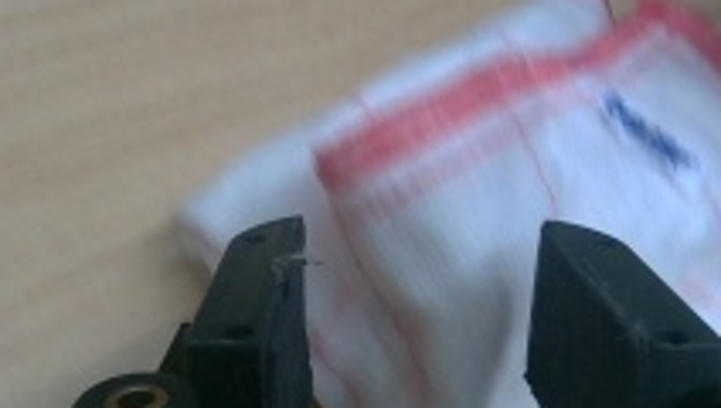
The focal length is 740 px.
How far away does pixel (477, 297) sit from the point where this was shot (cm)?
It's roughly 10.0 centimetres from the lens.

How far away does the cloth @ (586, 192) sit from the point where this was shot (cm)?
It's roughly 11.4 centimetres from the lens.

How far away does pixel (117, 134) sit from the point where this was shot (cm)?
It's roughly 17.2 centimetres from the lens.

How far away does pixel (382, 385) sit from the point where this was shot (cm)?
It's roughly 11.8 centimetres from the lens.

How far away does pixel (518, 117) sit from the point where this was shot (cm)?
It's roughly 11.2 centimetres from the lens.

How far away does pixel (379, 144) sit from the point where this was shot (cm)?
It's roughly 10.0 centimetres from the lens.

